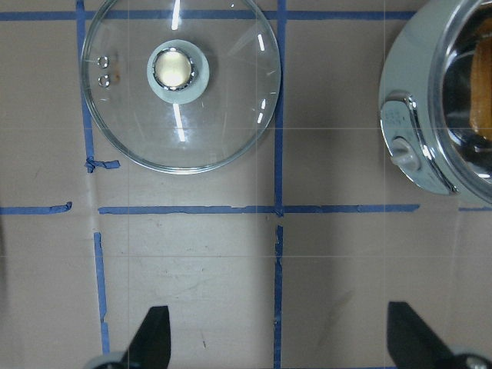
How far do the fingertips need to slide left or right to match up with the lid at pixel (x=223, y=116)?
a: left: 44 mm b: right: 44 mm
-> a
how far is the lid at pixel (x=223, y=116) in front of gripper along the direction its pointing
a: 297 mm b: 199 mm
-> a
